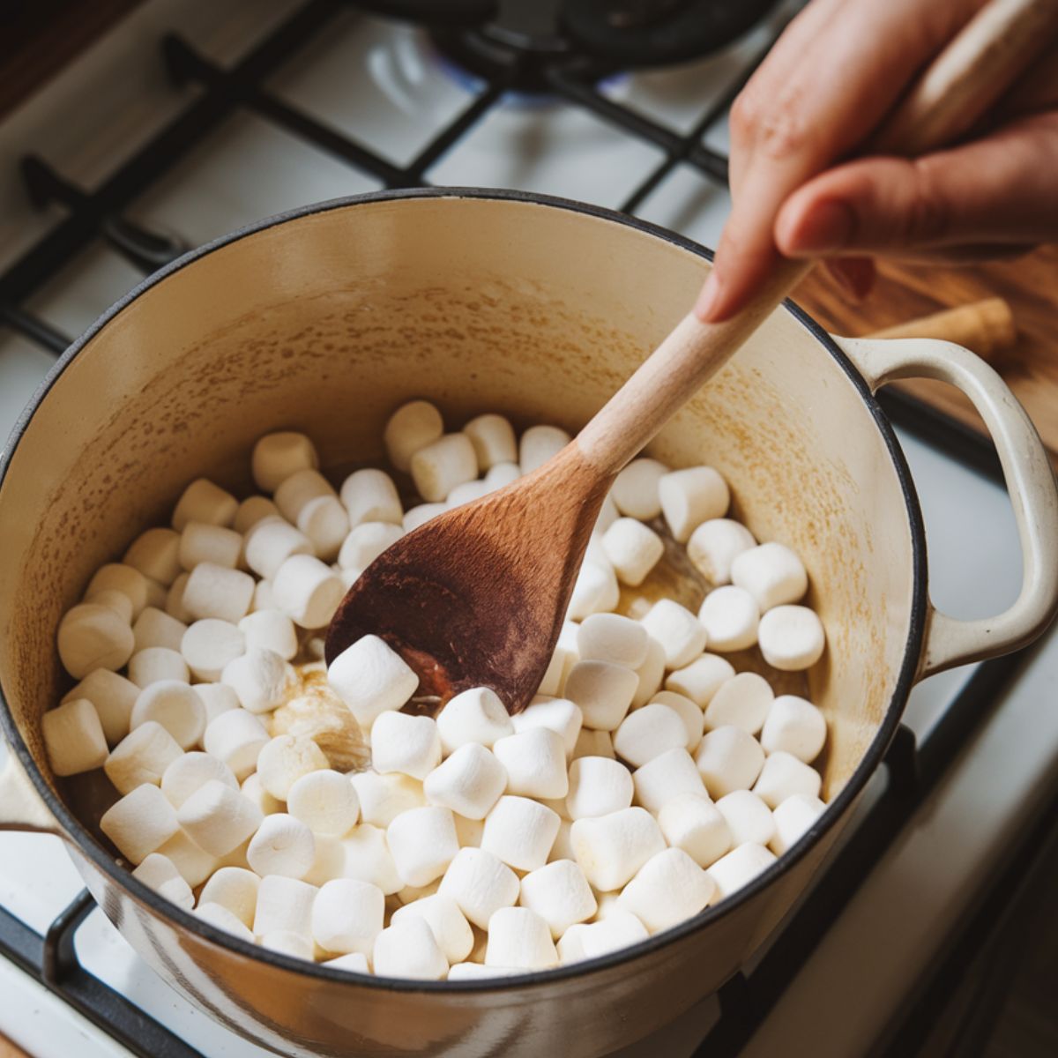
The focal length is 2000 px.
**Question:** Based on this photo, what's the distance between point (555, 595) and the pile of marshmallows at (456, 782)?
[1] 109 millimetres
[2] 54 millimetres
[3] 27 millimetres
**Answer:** 2

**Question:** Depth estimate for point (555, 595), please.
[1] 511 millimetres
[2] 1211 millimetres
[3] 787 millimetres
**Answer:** 1

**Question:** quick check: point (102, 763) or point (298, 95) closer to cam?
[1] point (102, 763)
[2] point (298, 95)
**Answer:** 1

